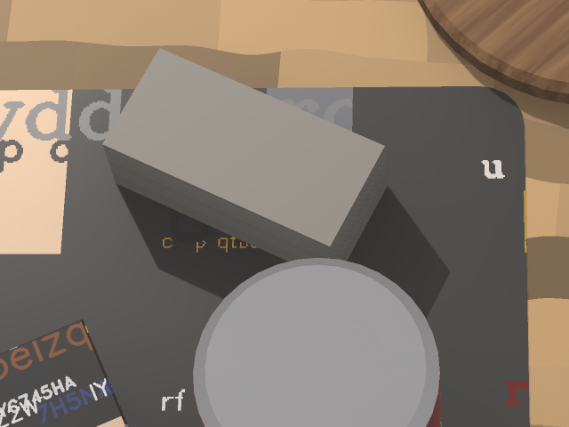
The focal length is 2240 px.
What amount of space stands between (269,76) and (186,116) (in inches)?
2.11

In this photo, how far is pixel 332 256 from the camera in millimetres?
776

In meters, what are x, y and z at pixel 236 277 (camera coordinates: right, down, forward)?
(-0.017, 0.023, 0.800)

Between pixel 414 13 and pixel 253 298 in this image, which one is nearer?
pixel 253 298

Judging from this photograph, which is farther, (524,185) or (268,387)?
(524,185)

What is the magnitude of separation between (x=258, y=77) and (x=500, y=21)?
9.2cm

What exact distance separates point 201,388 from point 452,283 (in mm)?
153

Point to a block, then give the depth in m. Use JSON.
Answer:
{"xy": [245, 162], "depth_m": 0.782}

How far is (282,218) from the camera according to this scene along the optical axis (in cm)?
77.2

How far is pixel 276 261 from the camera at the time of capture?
80.2cm

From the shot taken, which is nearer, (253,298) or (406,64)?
(253,298)

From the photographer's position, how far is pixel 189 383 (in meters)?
0.785

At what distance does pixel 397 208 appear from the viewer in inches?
31.76

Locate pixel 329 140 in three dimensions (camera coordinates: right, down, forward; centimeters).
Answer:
(1.6, -2.5, 78.3)

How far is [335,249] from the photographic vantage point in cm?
77.6

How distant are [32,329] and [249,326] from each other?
0.481 feet

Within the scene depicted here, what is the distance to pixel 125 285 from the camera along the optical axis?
2.632 feet

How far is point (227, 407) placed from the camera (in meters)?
0.665
